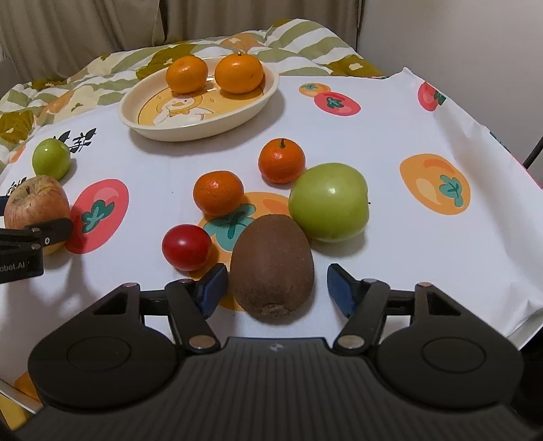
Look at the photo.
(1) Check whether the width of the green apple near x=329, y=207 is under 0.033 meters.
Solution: no
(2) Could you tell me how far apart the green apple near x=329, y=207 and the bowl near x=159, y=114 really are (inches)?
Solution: 9.7 inches
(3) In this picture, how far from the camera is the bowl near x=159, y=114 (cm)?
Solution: 27.7 centimeters
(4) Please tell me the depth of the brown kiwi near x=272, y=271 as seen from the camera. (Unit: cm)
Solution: 11.7 centimeters
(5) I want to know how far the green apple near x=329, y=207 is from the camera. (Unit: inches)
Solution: 5.9 inches
